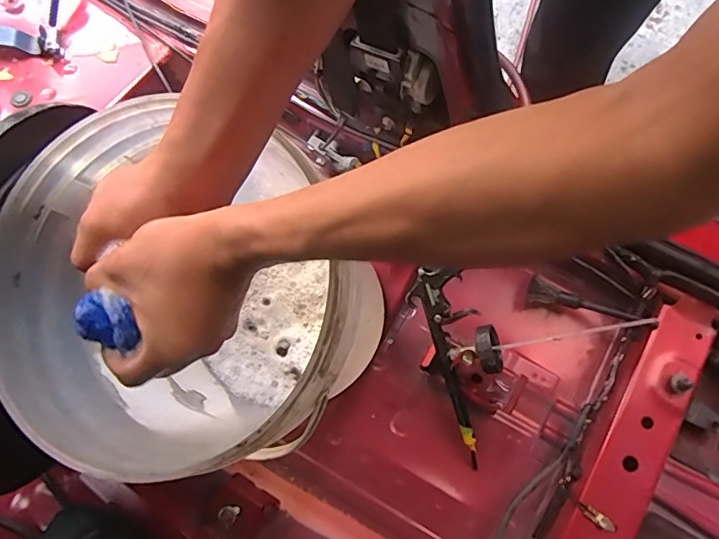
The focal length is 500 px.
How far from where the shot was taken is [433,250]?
0.260 metres

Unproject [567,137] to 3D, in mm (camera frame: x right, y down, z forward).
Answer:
(91, -58, 218)

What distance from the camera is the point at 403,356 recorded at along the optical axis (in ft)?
2.363

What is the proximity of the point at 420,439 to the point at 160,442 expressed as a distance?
37.4 cm

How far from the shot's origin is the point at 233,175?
345mm

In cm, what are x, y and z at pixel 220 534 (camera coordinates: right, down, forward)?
(-15.6, 29.8, 56.2)

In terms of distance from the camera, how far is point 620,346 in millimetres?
670

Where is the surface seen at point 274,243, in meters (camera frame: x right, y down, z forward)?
(-0.048, -0.015, 0.285)

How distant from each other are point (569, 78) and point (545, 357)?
0.378 meters

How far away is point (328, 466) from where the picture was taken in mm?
679

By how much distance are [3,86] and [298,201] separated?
0.630 metres

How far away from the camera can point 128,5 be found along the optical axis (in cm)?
71.6

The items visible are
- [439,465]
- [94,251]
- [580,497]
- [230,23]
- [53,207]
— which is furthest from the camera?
[439,465]

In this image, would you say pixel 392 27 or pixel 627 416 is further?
pixel 627 416

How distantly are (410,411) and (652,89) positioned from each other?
57.1 centimetres

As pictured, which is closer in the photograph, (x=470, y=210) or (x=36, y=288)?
(x=470, y=210)

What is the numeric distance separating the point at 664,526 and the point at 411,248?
632mm

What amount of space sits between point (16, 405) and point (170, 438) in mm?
126

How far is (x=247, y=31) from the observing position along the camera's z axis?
0.292 m

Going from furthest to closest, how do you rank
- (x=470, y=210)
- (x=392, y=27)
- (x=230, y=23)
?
(x=392, y=27) > (x=230, y=23) > (x=470, y=210)

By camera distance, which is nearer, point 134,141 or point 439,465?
point 134,141

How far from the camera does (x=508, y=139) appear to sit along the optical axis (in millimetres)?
233

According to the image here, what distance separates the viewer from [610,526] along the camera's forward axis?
584 mm
